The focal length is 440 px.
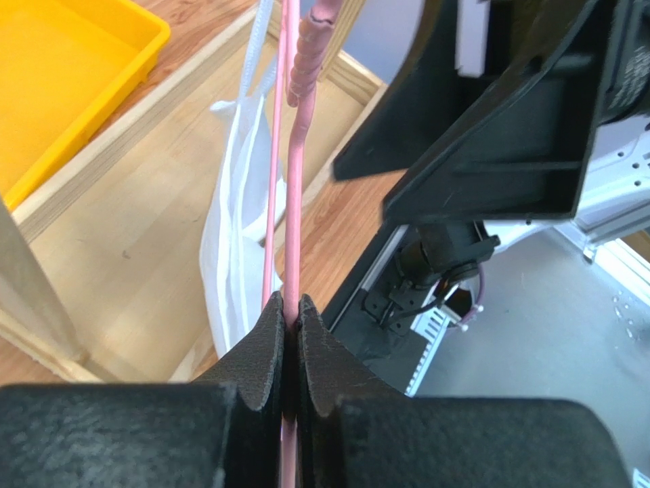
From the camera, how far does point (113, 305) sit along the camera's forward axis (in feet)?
1.494

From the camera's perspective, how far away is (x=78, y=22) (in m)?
0.570

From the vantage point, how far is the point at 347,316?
22.07 inches

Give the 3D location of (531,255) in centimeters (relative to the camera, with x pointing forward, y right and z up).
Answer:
(72.2, 32.7, -1.9)

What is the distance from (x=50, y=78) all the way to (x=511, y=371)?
71.9 cm

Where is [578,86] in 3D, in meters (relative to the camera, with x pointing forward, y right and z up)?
(0.170, 0.094, 0.059)

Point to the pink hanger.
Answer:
(294, 203)

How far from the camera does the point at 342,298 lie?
0.571 meters

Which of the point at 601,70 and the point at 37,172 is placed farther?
the point at 37,172

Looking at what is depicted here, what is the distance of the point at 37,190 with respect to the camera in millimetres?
425

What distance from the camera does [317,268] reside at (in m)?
0.573

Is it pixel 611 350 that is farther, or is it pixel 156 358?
pixel 611 350

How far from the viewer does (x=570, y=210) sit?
18.7 cm

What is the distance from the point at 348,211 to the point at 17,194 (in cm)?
39.7

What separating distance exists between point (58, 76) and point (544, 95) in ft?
1.875

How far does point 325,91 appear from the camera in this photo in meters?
0.684

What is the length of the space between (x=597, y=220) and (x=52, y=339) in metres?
0.815

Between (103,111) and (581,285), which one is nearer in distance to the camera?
(103,111)
